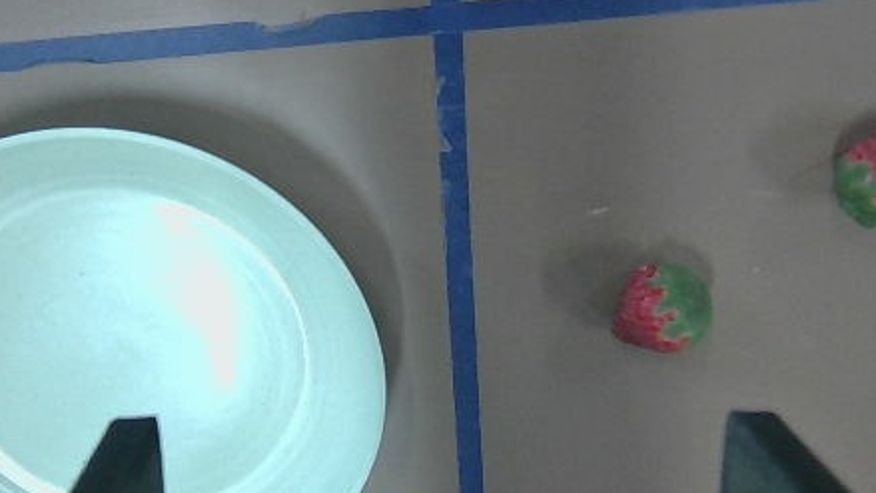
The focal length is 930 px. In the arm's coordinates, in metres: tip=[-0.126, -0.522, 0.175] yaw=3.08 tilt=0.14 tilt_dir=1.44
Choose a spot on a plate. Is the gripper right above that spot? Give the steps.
Plate: pixel (62, 282)
Going straight down, the gripper lands at: (420, 149)
Gap right in the image ≈ -0.129 m
Gap up in the image ≈ -0.047 m
Image right, in the arm's axes = (cos(yaw), sin(yaw)) = (cos(3.08), sin(3.08)) = (-0.998, 0.062)
Image up, in the arm's axes = (-sin(yaw), cos(yaw)) = (-0.062, -0.998)
Move = gap right × image right + gap up × image up = -0.129 × (-0.998, 0.062) + (-0.047) × (-0.062, -0.998) = (0.132, 0.039) m
Target = tip + move = (-0.126, -0.522) + (0.132, 0.039) = (0.006, -0.483) m
Length of the move = √(0.132² + 0.039²) = 0.138 m
Lined up (within 0.02 m)? 0.138 ≥ 0.02, so no
